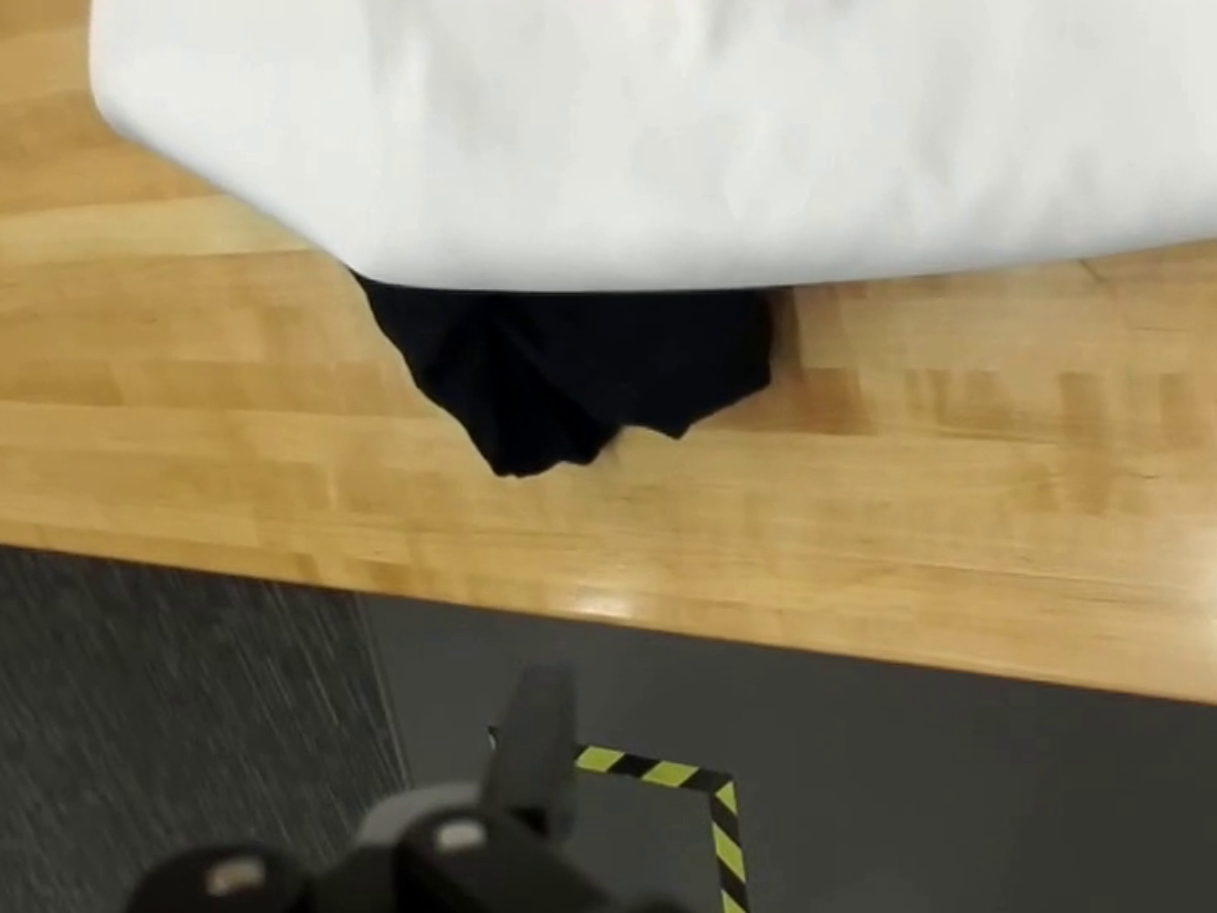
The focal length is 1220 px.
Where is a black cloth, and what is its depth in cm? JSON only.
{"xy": [589, 376], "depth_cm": 45.1}
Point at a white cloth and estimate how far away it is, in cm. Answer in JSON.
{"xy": [790, 140], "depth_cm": 36.8}
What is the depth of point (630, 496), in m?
0.524
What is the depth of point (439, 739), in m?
2.199
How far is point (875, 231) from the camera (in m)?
0.368
